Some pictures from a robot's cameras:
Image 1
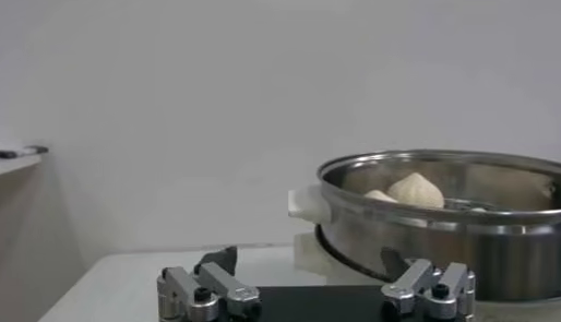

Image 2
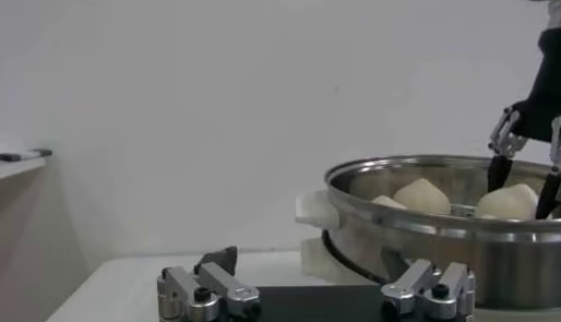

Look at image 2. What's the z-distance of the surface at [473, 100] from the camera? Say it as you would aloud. sixty-nine centimetres
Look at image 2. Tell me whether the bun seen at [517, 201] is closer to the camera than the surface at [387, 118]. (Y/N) Y
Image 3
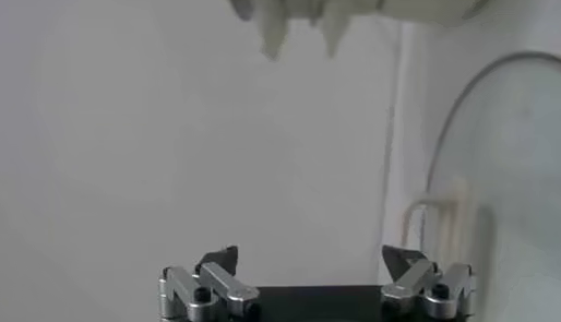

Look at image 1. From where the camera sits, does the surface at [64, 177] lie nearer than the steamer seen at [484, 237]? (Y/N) N
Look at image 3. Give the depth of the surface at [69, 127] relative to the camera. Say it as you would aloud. sixty-nine centimetres
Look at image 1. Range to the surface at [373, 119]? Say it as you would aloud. seventy centimetres
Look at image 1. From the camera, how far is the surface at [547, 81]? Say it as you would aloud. sixty-nine centimetres
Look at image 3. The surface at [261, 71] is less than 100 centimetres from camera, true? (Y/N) Y
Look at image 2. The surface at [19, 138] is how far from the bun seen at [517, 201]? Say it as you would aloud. eighty-one centimetres
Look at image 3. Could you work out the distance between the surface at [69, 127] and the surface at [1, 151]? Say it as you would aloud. fifteen centimetres
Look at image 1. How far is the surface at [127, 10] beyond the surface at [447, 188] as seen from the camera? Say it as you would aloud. fifteen centimetres
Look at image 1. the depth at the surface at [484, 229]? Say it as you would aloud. twenty-six centimetres
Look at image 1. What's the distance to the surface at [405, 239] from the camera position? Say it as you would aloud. twenty-nine centimetres
